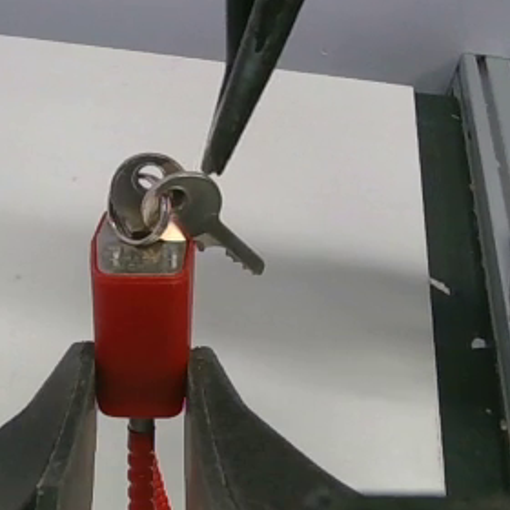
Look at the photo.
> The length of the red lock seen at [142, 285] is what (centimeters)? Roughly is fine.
Approx. 3 cm.
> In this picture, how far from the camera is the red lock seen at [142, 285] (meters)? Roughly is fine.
Approx. 0.12 m.
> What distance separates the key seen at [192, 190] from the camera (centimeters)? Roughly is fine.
Approx. 13 cm.
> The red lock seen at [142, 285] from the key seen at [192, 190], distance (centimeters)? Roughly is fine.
Approx. 2 cm.
